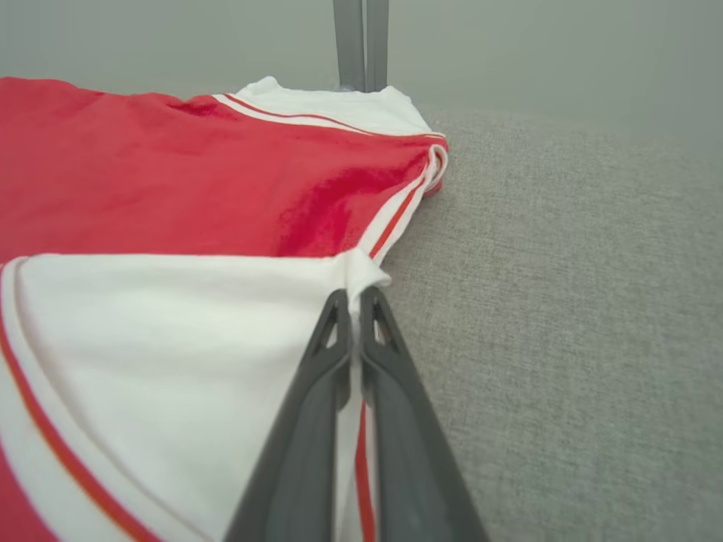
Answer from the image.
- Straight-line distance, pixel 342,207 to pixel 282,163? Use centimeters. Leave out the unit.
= 5.4
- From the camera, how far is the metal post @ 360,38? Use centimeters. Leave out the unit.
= 51.1
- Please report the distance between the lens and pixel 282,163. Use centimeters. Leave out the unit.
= 20.0
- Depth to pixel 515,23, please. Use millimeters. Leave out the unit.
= 446
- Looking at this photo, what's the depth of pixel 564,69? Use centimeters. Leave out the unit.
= 46.8
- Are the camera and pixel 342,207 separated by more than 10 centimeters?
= yes
